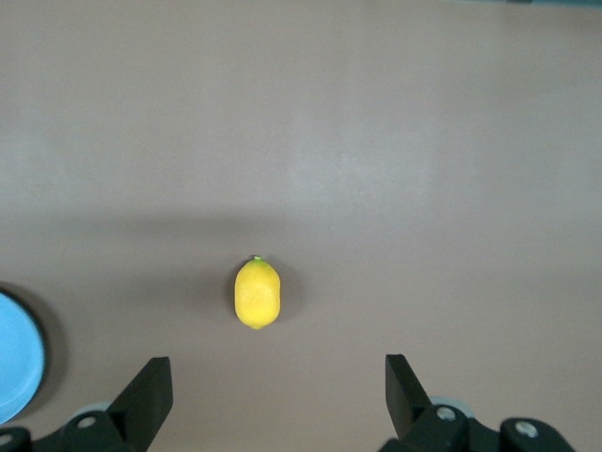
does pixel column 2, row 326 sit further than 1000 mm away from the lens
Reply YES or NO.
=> NO.
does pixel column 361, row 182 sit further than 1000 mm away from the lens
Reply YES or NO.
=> NO.
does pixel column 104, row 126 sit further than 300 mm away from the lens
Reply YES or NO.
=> YES.
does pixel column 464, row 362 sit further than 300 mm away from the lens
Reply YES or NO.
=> YES.
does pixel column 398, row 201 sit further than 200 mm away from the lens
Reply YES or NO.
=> YES.
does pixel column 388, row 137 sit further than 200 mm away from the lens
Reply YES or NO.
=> YES.
